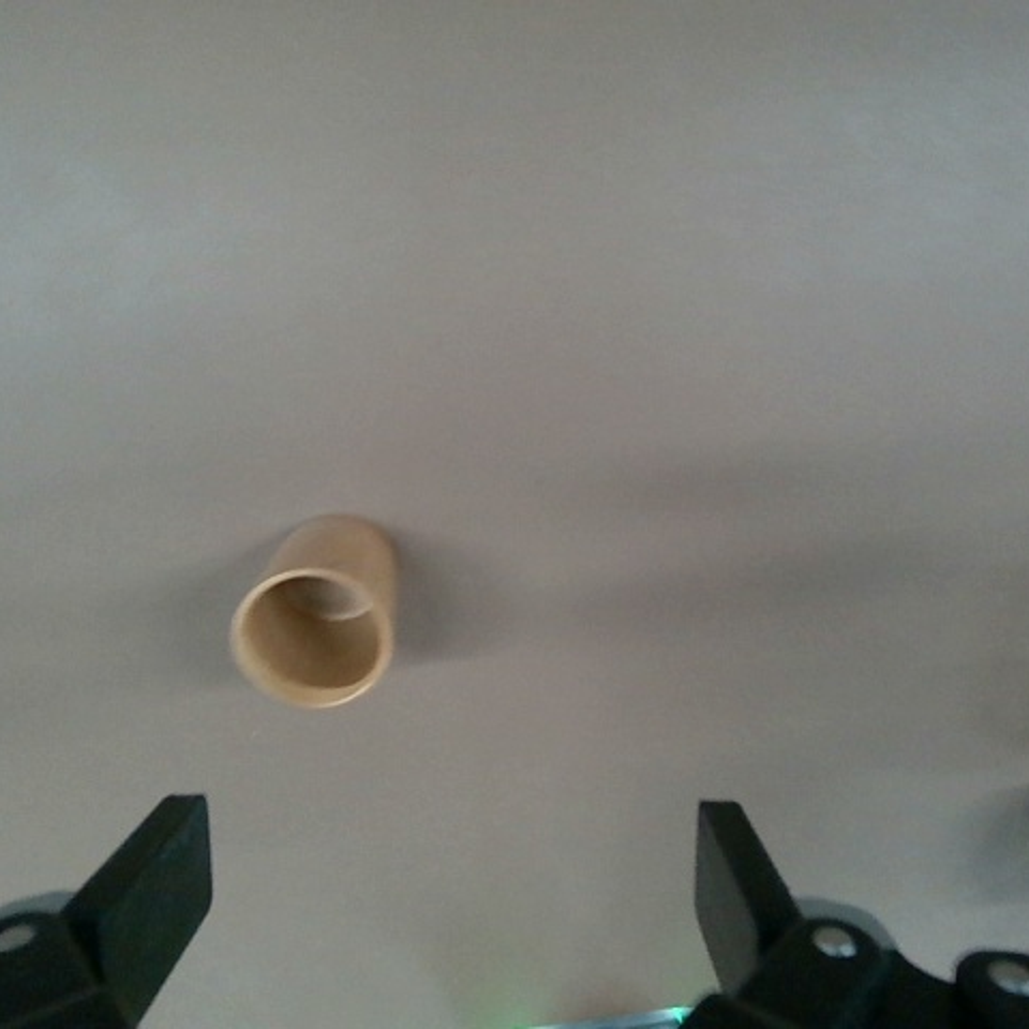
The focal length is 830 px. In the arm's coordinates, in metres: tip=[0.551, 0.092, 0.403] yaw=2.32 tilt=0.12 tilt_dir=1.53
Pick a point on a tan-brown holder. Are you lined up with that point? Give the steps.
Tan-brown holder: at (311, 637)
Spot straight below the gripper: (442, 488)
Offset right in the image: about -0.085 m
Offset up in the image: about -0.084 m
Image right, in the arm's axes = (cos(yaw), sin(yaw)) = (cos(2.32), sin(2.32)) = (-0.681, 0.732)
Image up, in the arm's axes = (-sin(yaw), cos(yaw)) = (-0.732, -0.681)
Move = offset right * image right + offset up * image up = -0.085 * (-0.681, 0.732) + (-0.084) * (-0.732, -0.681) = (0.119, -0.005) m
Goal = tip + move = (0.551, 0.092) + (0.119, -0.005) = (0.670, 0.087) m
Length of the move = sqrt(0.119^2 + (-0.005)^2) = 0.119 m
Lined up (within 0.02 m)? 0.119 >= 0.02, so no
